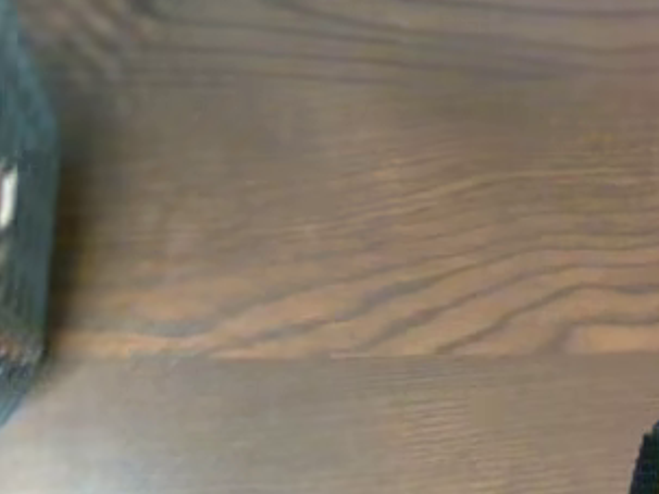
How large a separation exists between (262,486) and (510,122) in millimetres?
293

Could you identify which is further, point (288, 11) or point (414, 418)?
point (288, 11)

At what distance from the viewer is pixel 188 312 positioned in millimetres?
451

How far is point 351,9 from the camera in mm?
515

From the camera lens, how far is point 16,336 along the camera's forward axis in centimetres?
34.8

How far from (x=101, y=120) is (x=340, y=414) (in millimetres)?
256

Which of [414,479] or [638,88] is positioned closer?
[414,479]

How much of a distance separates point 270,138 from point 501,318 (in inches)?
7.61

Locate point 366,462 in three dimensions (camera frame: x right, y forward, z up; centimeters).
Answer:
(2.1, 43.7, -13.1)

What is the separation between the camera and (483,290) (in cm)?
47.0

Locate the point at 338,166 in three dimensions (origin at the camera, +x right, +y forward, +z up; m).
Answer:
(0.005, 0.484, 0.055)

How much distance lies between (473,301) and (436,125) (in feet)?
0.407

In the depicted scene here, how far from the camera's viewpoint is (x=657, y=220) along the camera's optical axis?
491 mm

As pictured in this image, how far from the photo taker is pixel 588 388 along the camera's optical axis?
0.460 meters

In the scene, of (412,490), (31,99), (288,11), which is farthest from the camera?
(288,11)

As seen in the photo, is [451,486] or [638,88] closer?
[451,486]

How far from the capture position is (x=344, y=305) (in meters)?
0.460

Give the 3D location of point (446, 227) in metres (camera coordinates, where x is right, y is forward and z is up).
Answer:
(0.076, 0.479, 0.013)

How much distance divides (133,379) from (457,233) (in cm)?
23.0

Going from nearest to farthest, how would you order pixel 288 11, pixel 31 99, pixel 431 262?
pixel 31 99
pixel 431 262
pixel 288 11

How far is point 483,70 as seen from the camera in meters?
0.510

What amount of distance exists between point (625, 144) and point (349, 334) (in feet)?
0.763

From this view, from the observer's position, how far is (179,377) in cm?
44.0
